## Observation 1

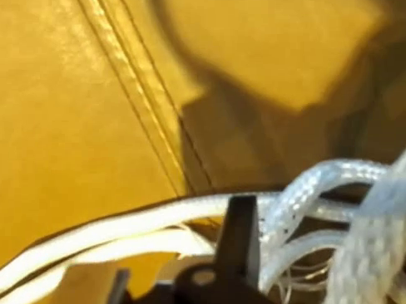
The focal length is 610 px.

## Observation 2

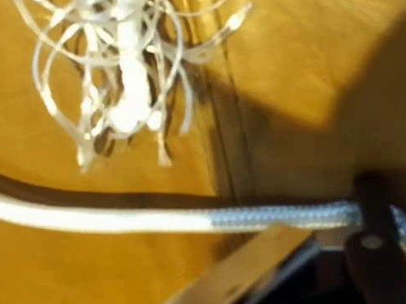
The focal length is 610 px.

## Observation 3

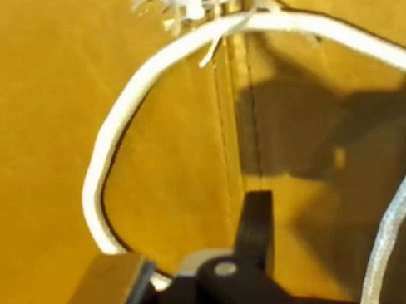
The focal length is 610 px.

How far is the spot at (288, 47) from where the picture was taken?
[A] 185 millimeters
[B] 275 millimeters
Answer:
[A]
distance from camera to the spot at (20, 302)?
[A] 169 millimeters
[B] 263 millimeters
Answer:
[B]
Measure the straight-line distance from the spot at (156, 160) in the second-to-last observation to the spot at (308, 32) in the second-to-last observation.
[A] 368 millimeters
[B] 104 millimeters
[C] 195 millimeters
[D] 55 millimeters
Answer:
[D]
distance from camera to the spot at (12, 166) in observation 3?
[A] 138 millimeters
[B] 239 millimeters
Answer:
[B]
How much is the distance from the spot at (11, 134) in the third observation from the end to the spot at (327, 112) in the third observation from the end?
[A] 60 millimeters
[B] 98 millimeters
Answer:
[B]
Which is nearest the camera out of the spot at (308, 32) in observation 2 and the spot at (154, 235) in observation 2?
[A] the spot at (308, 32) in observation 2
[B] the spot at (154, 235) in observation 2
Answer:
[A]
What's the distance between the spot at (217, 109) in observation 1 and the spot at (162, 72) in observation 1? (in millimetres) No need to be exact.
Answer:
19 millimeters
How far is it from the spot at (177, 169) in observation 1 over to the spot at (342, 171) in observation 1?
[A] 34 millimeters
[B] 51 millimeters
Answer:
[B]
